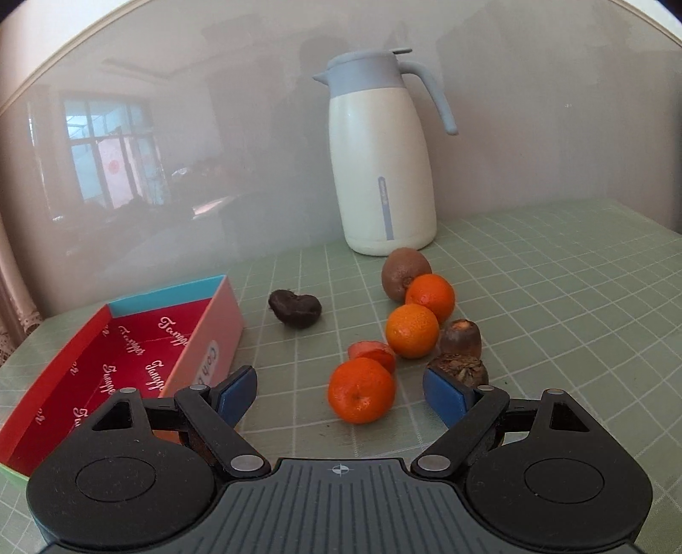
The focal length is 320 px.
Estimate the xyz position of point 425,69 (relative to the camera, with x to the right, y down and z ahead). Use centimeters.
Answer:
(10.3, -27.4, 30.7)

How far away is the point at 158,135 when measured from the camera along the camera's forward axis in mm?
407

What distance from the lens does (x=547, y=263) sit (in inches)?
11.84

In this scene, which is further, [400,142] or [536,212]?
[536,212]

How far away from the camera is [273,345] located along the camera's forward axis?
273 millimetres

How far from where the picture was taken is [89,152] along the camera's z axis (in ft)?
1.30

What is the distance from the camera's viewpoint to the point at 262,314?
32.4 cm

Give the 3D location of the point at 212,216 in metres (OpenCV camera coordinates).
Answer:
(-0.207, -0.125, 0.474)

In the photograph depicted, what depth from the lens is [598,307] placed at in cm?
21.6

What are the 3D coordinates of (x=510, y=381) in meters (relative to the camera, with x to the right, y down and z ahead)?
(0.110, 0.057, 0.182)

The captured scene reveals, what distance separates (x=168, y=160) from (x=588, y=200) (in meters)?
0.77

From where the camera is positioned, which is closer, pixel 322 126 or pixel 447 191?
pixel 322 126

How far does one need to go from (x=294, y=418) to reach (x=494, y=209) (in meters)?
0.48

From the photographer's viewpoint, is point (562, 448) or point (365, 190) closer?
point (562, 448)

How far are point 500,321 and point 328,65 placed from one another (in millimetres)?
344

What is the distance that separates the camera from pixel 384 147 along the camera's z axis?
334mm

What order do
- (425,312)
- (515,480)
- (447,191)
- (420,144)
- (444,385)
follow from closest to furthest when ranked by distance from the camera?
1. (515,480)
2. (444,385)
3. (425,312)
4. (420,144)
5. (447,191)

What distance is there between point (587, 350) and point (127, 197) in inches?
25.32

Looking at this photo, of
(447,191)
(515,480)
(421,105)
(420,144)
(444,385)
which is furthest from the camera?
(447,191)

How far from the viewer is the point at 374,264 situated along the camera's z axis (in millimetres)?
384

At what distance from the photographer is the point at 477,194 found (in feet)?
1.58

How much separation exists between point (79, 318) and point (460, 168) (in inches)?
27.53

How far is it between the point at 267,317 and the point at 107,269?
0.42 metres
